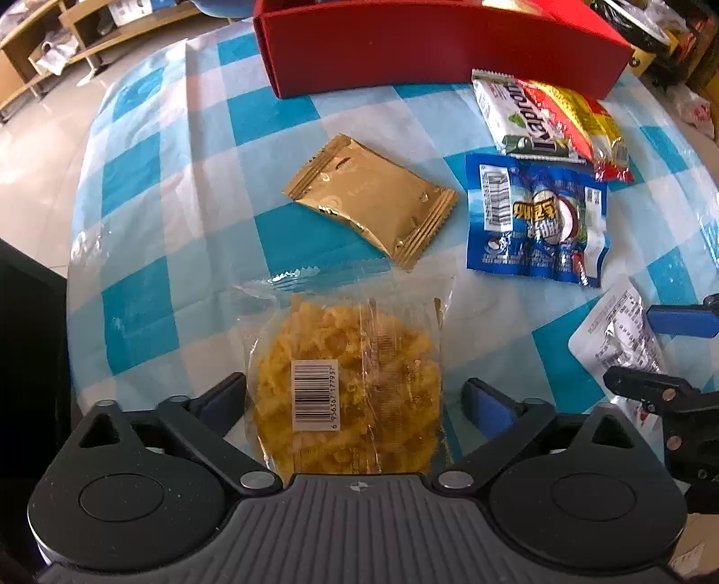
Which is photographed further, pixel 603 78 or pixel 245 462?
pixel 603 78

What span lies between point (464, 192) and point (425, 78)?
0.322 ft

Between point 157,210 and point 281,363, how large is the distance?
13.4 centimetres

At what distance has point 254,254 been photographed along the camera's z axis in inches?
6.45

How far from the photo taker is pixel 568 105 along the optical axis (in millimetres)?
151

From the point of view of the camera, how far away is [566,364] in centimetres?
15.1

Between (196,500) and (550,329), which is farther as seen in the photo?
(550,329)

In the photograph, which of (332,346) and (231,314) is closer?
(332,346)

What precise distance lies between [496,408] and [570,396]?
7.7cm

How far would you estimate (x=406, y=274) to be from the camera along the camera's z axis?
0.529ft

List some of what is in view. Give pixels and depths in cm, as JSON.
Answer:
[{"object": "red-yellow packet", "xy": [584, 121], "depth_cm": 15.1}, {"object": "white-green Kapron packet", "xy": [517, 117], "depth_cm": 16.9}, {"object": "blue packet", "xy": [535, 220], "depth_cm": 15.4}, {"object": "blue-checked tablecloth", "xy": [180, 189], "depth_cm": 17.6}, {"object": "gold packet", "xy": [373, 198], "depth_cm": 16.1}]

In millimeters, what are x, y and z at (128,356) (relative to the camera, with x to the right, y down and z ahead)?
(-129, 30, 153)

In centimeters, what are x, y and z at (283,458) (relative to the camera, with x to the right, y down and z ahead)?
(-2.9, 5.9, 11.7)

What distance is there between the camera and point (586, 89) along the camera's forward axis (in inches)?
7.56

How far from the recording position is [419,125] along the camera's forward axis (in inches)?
7.29

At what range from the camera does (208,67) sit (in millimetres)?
211

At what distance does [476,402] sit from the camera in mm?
121

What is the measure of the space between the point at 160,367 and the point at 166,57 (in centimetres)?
30.1
